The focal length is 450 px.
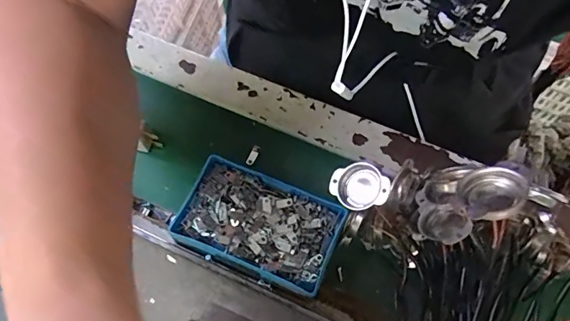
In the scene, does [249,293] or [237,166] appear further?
[237,166]

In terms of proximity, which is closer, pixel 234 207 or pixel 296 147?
pixel 234 207

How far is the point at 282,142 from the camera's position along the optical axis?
0.375 meters

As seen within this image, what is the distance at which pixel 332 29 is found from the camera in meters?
0.342

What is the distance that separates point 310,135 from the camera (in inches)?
14.78

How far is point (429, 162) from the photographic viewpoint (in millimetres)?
369

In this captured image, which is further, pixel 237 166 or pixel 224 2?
pixel 224 2

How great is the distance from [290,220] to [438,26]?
16.9 cm

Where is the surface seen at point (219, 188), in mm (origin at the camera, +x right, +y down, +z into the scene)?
(-50, 22, 340)

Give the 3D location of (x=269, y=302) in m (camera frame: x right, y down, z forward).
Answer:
(-0.011, 0.097, 0.305)

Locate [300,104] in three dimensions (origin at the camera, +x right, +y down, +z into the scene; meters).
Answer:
(0.013, -0.049, 0.387)

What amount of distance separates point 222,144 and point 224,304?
0.135m

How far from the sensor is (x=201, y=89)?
0.391m

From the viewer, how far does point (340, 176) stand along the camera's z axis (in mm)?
271

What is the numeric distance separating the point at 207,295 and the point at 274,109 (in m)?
0.164

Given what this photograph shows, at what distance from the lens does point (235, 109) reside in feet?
1.266

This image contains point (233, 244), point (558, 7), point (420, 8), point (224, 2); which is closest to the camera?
point (558, 7)

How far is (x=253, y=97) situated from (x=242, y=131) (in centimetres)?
3.3

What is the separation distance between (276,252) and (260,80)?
0.507 feet

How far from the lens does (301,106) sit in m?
0.386

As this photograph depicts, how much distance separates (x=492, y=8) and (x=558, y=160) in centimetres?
76.3

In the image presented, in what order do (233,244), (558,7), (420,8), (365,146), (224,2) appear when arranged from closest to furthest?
(558,7), (420,8), (233,244), (365,146), (224,2)

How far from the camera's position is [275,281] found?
1.039ft
